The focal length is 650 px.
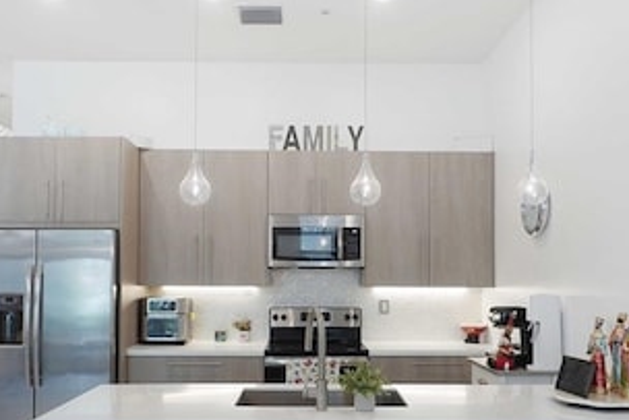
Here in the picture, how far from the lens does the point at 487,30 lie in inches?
185

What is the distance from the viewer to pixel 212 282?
5.01 metres

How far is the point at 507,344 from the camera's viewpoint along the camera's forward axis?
374 centimetres

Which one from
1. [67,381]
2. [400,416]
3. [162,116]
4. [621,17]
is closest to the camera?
[400,416]

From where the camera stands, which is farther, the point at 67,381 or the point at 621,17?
the point at 67,381

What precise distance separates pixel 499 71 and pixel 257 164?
1965mm

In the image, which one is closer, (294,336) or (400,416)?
(400,416)

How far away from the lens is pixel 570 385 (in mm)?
2853

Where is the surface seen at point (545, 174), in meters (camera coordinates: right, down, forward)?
(1.43, -0.21, 4.07)

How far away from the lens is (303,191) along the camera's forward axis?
5091mm

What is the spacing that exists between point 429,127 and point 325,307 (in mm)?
1711

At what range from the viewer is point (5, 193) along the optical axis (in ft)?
15.3

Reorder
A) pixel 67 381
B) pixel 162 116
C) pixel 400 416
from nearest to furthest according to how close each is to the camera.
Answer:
pixel 400 416
pixel 67 381
pixel 162 116

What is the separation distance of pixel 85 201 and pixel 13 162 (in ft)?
1.96

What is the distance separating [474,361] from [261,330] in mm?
1824

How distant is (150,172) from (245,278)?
111cm

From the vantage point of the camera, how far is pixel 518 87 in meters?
4.60

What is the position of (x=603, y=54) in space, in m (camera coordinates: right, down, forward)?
(1.44, -0.77, 3.32)

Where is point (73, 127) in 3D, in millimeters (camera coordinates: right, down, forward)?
(-1910, -643, 5224)

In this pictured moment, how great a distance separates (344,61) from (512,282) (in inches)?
87.1

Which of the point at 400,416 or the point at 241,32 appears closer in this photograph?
the point at 400,416

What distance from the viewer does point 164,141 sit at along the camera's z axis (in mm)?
5345

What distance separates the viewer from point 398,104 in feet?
17.9
